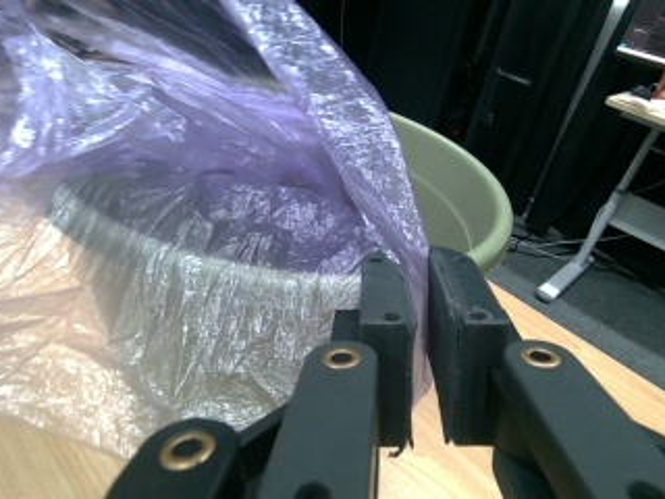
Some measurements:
proximity winner the spot at pixel column 595, row 65 vs the spot at pixel column 439, row 25	spot at pixel column 439, row 25
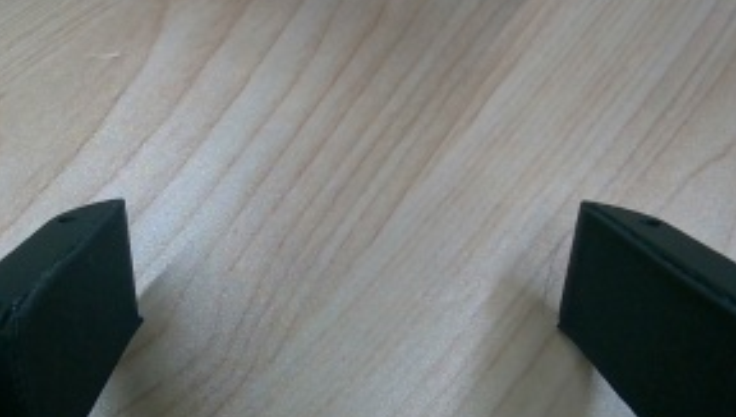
proximity winner the spot at pixel column 619, row 78 vs the spot at pixel column 612, row 218	spot at pixel column 612, row 218
